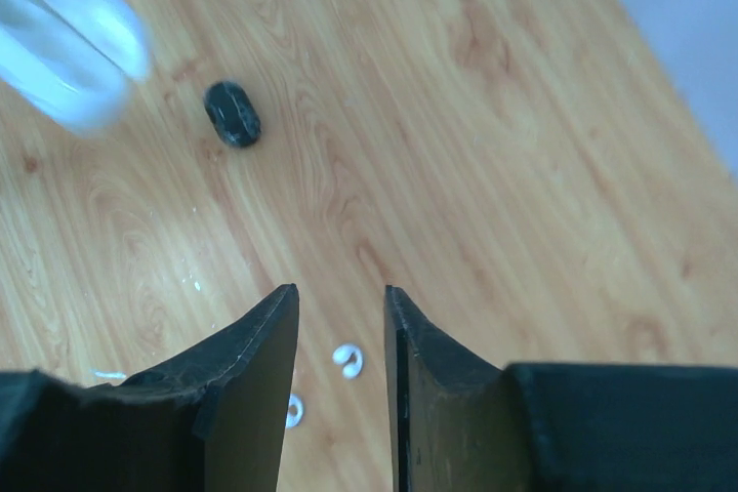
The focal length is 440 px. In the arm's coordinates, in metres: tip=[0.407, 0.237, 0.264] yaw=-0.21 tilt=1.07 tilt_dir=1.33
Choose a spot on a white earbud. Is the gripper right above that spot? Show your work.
White earbud: at (347, 353)
Going straight down, the gripper lands at: (335, 315)
Gap right in the picture ≈ 0.012 m
Gap up in the picture ≈ -0.032 m
Picture right, in the arm's axes = (cos(yaw), sin(yaw)) = (cos(-0.21), sin(-0.21)) = (0.978, -0.208)
Picture up, in the arm's axes = (-sin(yaw), cos(yaw)) = (0.208, 0.978)
Move = gap right · picture right + gap up · picture up = 0.012 · (0.978, -0.208) + (-0.032) · (0.208, 0.978) = (0.005, -0.034) m
New position = tip + move = (0.407, 0.237) + (0.005, -0.034) = (0.412, 0.203) m
Length of the move = √(0.005² + (-0.034)²) = 0.034 m
Lined up (within 0.02 m)? 0.034 ≥ 0.02, so no
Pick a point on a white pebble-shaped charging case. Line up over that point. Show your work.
White pebble-shaped charging case: at (64, 48)
Going straight down, the gripper lands at: (335, 315)
Gap right in the picture ≈ -0.092 m
Gap up in the picture ≈ 0.083 m
Picture right, in the arm's axes = (cos(yaw), sin(yaw)) = (cos(-0.21), sin(-0.21)) = (0.978, -0.208)
Picture up, in the arm's axes = (-sin(yaw), cos(yaw)) = (0.208, 0.978)
Move = gap right · picture right + gap up · picture up = -0.092 · (0.978, -0.208) + 0.083 · (0.208, 0.978) = (-0.073, 0.100) m
New position = tip + move = (0.407, 0.237) + (-0.073, 0.100) = (0.334, 0.337) m
Length of the move = √((-0.073)² + 0.100²) = 0.124 m
Lined up before moving (within 0.02 m)? 0.124 ≥ 0.02, so no
